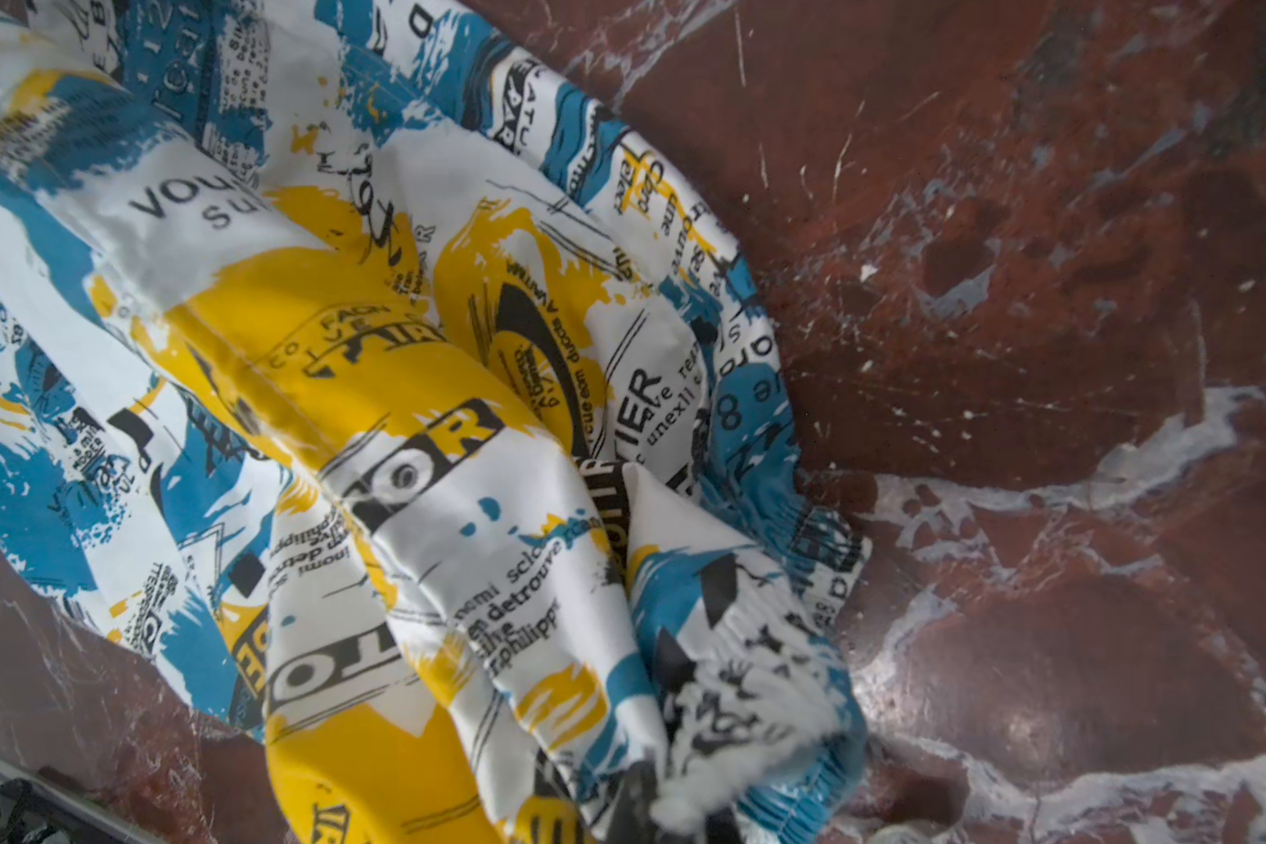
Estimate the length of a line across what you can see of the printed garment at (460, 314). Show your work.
True size ~ 24.8 cm
Opposite edges: (137, 650), (634, 134)
Apparent size = sqrt((634 - 137)**2 + (650 - 134)**2) = 716 px
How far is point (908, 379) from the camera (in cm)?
15.7
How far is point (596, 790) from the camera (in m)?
0.09
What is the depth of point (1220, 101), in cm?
12.6
